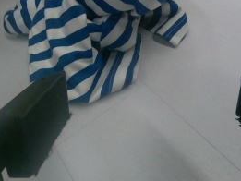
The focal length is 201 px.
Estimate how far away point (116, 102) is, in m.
0.179
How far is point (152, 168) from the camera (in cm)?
14.2
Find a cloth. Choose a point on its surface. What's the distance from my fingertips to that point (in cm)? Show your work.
Where the fingertips would meet: pixel (150, 85), depth ≈ 11.2 cm
Cloth: pixel (91, 29), depth ≈ 17.7 cm
Forward = object depth - fingertip depth = 17.7 - 11.2 = 6.5 cm
Right of the fingertips ≈ -4.6 cm
Down from the fingertips ≈ -4.5 cm
Total distance = √(forward² + right² + down²) = √(6.5² + (-4.6)² + (-4.5)²) = 9.1 cm
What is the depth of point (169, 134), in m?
0.158
